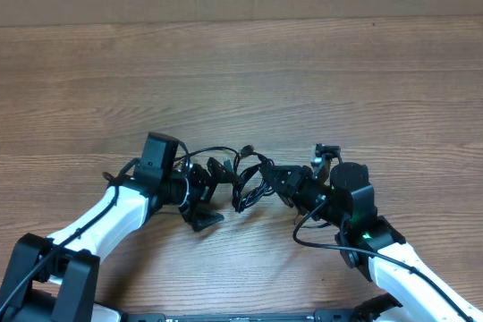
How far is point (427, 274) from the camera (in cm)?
53.5
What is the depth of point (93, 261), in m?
0.443
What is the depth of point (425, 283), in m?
0.521
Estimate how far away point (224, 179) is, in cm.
75.9
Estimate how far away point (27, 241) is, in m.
0.449
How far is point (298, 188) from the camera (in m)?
0.709
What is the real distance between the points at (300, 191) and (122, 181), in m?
0.308
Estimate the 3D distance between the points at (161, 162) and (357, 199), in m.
0.317
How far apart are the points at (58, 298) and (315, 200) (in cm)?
43.8
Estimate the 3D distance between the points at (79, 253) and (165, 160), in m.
0.287
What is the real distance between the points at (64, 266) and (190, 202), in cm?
32.0
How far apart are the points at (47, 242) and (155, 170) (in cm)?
26.3
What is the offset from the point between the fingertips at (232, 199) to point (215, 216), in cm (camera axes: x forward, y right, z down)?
1.1, -3.5, 3.6
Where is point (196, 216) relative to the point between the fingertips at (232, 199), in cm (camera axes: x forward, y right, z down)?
-1.6, -7.2, 3.2
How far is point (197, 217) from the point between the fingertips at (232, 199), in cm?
8.1
